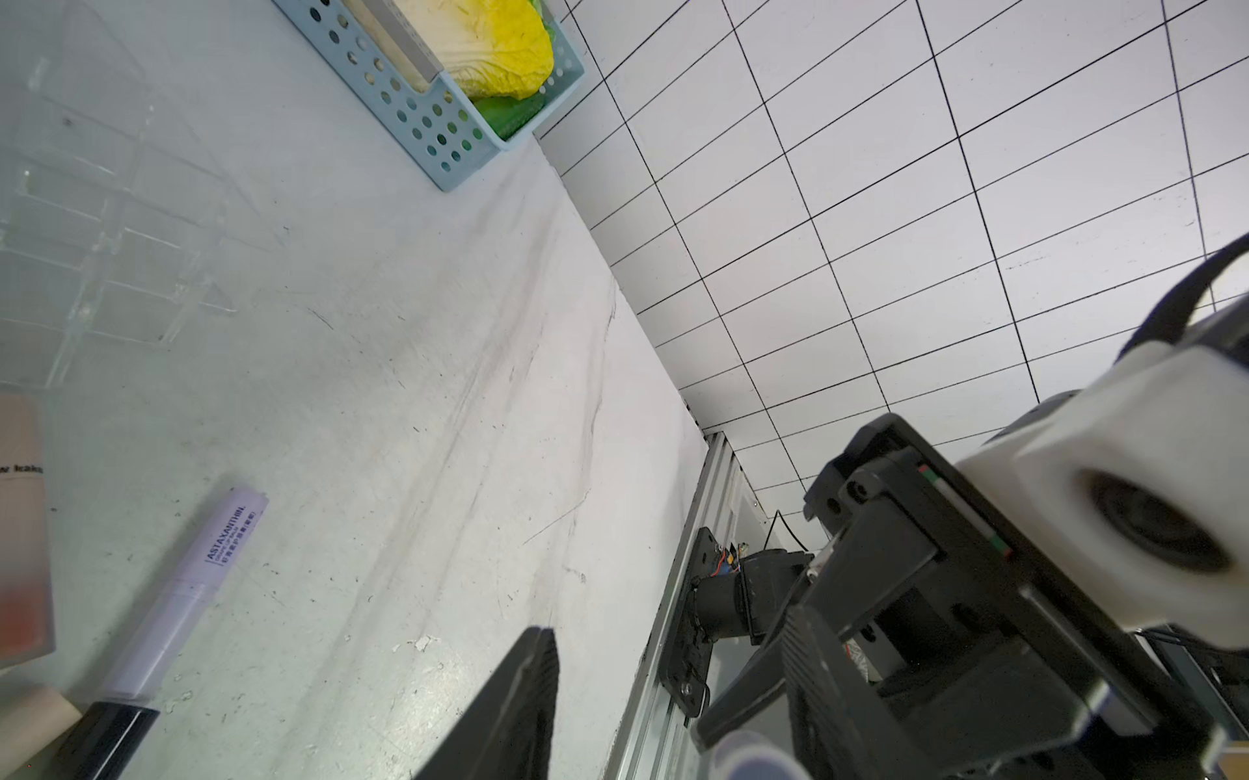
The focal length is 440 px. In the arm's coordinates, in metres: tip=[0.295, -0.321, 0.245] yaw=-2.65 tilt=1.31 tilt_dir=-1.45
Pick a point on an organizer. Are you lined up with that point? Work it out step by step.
Organizer: pixel (436, 123)
Where the gripper would land if it went straight down: (647, 640)
Offset right in the image ≈ -0.059 m
Offset up in the image ≈ 0.355 m
Image right, in the arm's axes = (cos(yaw), sin(yaw)) = (cos(-2.65), sin(-2.65)) = (-0.882, -0.472)
Image up, in the arm's axes = (-sin(yaw), cos(yaw)) = (0.472, -0.882)
Move = offset right × image right + offset up × image up = -0.059 × (-0.882, -0.472) + 0.355 × (0.472, -0.882) = (0.220, -0.285) m
New position = tip + move = (0.295, -0.321) + (0.220, -0.285) = (0.515, -0.606) m
Distance to move = √(0.220² + (-0.285)²) = 0.360 m
Lined up (within 0.02 m)? 0.360 ≥ 0.02, so no
